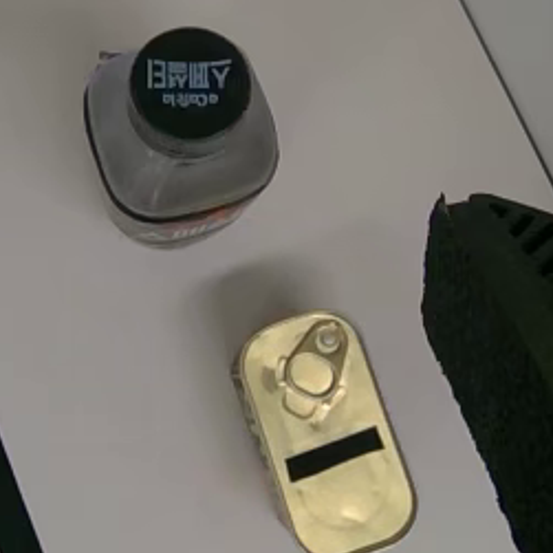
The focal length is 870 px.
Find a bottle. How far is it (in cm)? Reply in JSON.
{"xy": [181, 135], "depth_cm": 27.0}
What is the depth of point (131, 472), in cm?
40.1
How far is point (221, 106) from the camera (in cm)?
27.3
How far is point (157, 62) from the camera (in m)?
0.275
